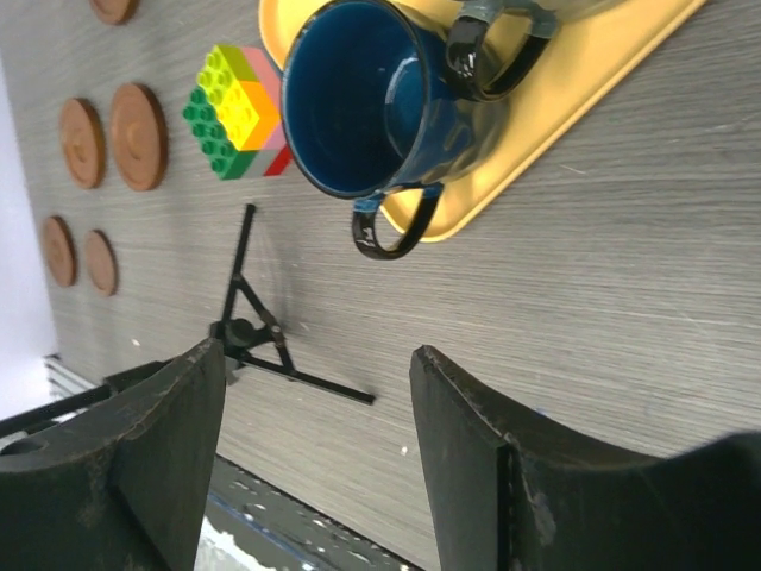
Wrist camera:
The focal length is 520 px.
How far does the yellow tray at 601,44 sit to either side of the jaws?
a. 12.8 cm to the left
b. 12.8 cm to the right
b. 12.8 cm to the right
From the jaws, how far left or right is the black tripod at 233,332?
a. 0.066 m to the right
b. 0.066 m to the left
b. 0.066 m to the left
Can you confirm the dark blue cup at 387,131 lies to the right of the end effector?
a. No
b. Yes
b. Yes
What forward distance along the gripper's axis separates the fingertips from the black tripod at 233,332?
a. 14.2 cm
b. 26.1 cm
a. 14.2 cm
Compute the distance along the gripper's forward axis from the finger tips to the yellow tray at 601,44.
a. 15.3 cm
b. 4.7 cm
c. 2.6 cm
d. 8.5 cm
a. 15.3 cm
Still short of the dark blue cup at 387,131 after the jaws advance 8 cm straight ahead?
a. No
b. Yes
b. Yes
